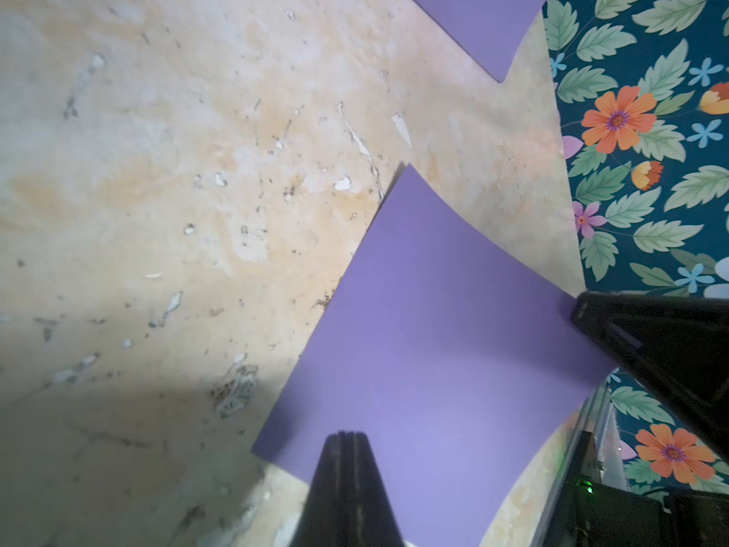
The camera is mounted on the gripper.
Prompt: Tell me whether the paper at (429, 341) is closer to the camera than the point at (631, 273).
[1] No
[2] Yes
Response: 2

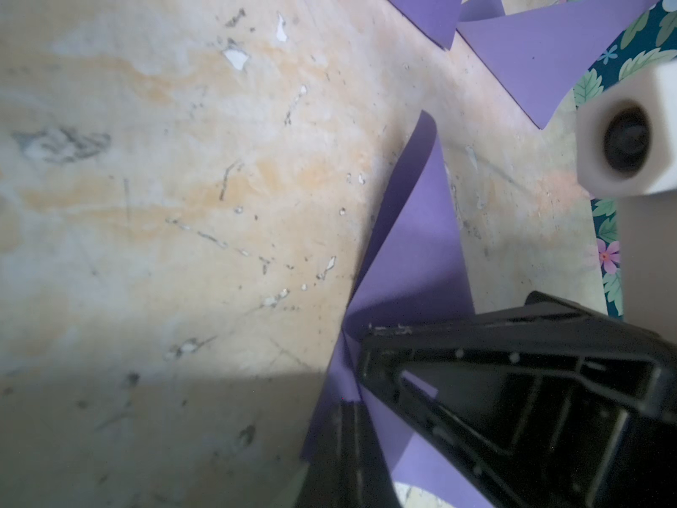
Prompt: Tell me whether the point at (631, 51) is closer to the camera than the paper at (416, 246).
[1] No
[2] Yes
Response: 1

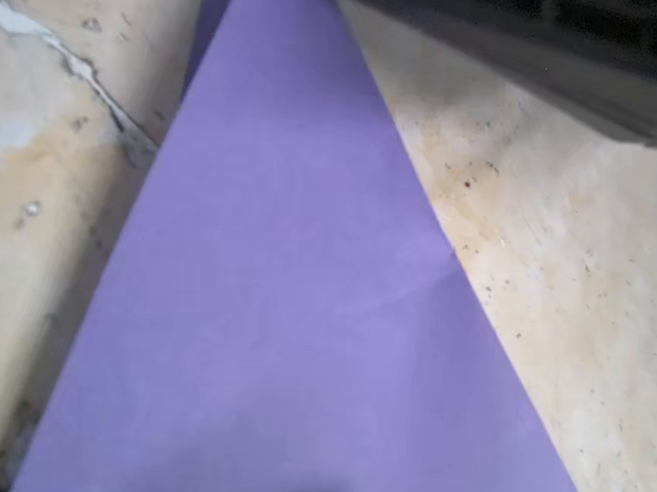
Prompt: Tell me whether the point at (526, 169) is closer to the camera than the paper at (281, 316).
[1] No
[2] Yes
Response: 1

